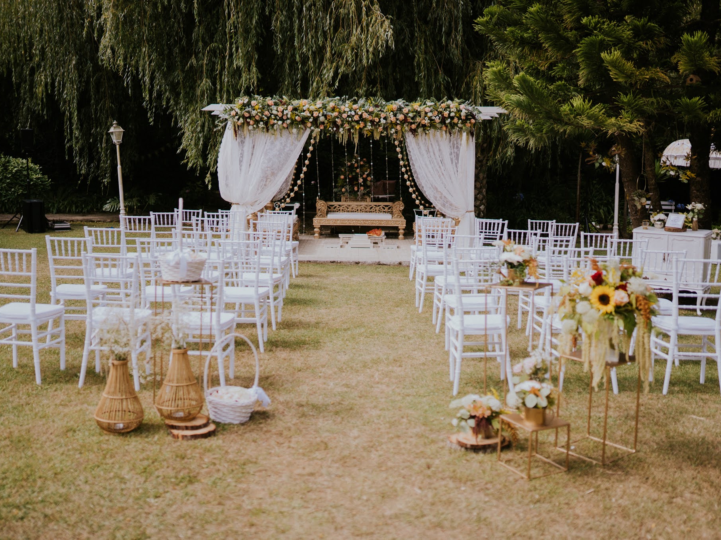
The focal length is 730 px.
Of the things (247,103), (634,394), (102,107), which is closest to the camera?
(634,394)

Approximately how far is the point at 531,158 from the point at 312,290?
781 centimetres

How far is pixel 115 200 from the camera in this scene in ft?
54.0

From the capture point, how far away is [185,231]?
8183mm

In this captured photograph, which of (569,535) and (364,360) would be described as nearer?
(569,535)

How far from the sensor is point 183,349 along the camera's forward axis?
386 cm

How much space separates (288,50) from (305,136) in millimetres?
2256

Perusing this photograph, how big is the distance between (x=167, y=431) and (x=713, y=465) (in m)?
2.73

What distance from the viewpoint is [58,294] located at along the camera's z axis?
5308mm

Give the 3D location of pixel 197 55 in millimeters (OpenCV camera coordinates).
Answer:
(-2671, -3517, 11868)

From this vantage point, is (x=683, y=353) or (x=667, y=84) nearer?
(x=683, y=353)

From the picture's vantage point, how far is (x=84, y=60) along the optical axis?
13.6 m

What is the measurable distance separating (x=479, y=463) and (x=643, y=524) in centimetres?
79

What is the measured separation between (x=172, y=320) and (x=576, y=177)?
13790 mm

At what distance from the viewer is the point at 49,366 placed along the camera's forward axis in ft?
16.3

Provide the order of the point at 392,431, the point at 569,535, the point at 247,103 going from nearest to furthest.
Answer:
the point at 569,535
the point at 392,431
the point at 247,103

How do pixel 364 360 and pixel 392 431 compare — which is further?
pixel 364 360

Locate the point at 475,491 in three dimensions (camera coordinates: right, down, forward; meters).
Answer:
(0.50, 0.97, 3.17)

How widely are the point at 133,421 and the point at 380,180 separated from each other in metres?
12.6

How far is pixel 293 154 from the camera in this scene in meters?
10.1

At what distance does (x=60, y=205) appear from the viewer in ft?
55.2

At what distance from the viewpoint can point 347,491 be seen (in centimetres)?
315

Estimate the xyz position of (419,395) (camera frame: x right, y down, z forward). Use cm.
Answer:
(37, 78, 450)
